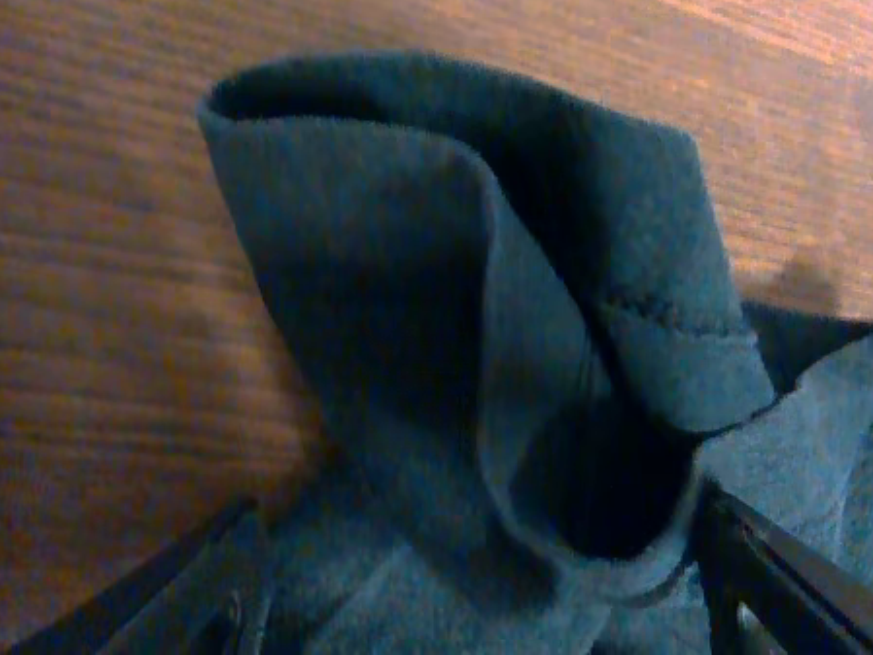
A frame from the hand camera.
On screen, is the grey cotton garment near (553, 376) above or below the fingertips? Above.
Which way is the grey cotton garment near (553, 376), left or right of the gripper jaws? Right.
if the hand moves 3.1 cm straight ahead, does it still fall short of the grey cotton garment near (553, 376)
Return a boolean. False
